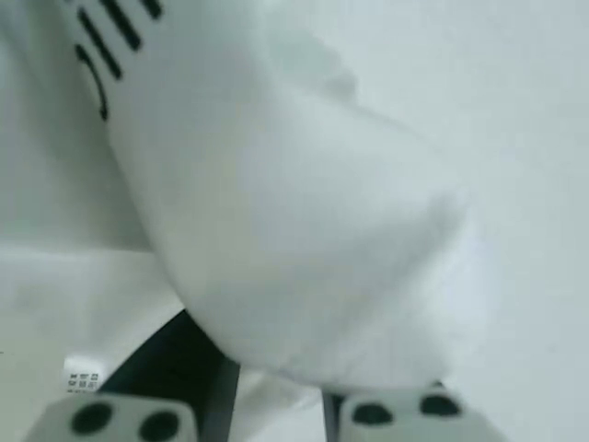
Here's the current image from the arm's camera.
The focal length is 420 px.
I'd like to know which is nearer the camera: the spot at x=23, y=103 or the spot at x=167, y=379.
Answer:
The spot at x=167, y=379, it seems.
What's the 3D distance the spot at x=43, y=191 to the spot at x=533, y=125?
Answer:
Best guess: 17.4 cm.
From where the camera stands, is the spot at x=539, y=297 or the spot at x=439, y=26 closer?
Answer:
The spot at x=439, y=26, by the look of it.
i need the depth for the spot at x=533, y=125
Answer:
15.4 cm.
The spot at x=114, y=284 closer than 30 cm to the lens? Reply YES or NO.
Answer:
YES
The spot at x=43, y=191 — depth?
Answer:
That's 14.1 cm.
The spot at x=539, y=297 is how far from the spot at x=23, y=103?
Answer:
approx 20.8 cm
